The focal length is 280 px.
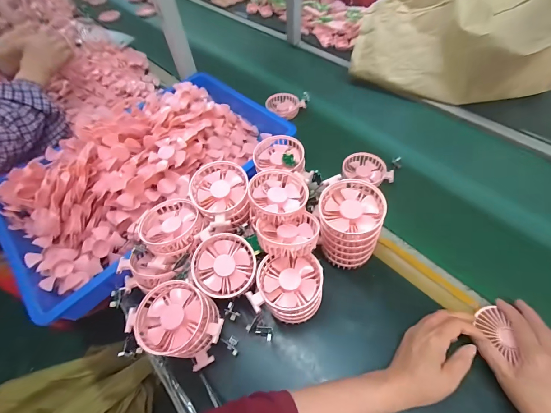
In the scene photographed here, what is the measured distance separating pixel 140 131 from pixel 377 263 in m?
0.526

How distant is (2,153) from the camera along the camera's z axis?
22.93 inches

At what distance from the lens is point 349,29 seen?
956mm

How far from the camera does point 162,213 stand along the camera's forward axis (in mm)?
463

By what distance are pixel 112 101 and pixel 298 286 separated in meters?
0.751

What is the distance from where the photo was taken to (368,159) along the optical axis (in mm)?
617

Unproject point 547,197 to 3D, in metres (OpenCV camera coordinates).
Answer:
(0.549, -0.018, 0.549)

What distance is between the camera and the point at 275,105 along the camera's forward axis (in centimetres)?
75.7

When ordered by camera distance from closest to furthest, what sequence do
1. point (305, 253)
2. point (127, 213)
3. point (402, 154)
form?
point (305, 253), point (127, 213), point (402, 154)

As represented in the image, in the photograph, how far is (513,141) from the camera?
0.627 metres

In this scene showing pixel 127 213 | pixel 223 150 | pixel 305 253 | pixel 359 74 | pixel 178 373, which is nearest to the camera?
pixel 305 253

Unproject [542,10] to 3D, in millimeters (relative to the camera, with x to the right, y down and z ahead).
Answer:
(558, -410, 556)

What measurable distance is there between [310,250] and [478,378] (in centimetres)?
29.3

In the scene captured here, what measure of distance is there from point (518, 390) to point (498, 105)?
692 mm

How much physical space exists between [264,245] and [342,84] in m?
0.647

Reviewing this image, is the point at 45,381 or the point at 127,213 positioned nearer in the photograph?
the point at 127,213

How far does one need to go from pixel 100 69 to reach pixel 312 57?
68.5 cm

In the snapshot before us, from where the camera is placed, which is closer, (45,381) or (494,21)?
(494,21)

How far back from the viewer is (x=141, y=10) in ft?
4.394

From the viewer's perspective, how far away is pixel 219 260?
417 mm

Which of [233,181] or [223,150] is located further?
[223,150]

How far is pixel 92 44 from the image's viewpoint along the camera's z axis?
0.966 metres

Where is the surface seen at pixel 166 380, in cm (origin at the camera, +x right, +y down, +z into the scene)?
(-16.3, 26.1, 42.8)
